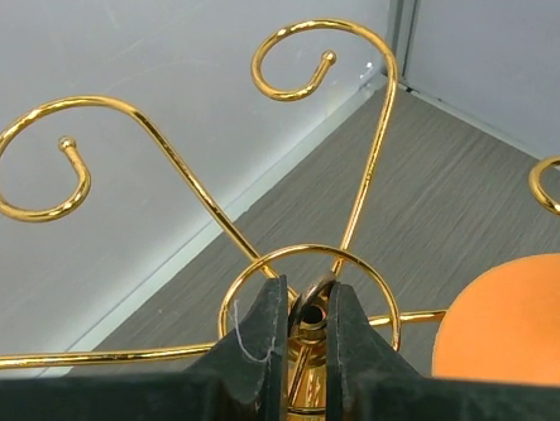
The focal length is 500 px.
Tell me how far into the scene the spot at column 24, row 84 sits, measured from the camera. Close to 33.9cm.
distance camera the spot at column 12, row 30 It's roughly 31.6cm from the lens.
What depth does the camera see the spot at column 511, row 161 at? Its depth is about 59.8cm.
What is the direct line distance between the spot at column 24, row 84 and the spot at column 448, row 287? 41.3cm or so.
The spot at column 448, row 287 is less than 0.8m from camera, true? yes
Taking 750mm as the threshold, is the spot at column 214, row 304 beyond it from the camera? no
